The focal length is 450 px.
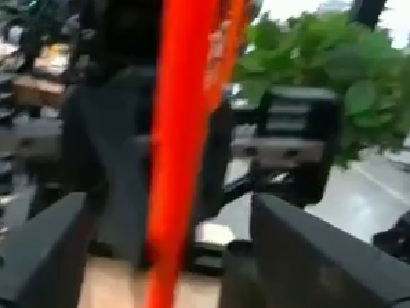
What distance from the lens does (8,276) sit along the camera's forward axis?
62 mm

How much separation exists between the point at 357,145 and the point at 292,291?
43.8 cm

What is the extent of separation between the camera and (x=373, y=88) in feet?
1.534

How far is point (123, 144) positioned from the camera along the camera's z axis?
0.636 ft

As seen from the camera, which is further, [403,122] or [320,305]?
[403,122]

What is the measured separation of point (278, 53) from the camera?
47.8 cm

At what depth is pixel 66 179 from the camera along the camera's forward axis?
0.210 metres

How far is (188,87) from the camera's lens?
10.4 cm

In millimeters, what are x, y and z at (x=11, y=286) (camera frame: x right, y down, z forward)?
(-27, 18, 59)

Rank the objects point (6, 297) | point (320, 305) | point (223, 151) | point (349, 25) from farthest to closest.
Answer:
point (349, 25) → point (223, 151) → point (320, 305) → point (6, 297)

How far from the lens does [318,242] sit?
8.2cm

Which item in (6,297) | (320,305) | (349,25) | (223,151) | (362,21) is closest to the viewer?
(6,297)

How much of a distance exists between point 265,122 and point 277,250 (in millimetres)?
144

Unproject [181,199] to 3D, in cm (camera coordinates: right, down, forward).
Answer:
(-0.6, 1.2, 11.6)

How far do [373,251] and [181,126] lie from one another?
0.160 feet

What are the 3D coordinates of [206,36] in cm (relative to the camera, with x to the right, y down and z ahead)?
(0.0, -2.6, 10.1)

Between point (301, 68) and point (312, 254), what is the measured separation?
41.9cm

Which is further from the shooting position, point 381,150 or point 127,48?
point 381,150

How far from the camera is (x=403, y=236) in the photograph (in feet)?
2.678

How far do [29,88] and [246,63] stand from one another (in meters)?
1.284

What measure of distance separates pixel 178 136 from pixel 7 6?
6.514 ft

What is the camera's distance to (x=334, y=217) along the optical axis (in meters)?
3.785

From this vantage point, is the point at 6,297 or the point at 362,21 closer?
the point at 6,297
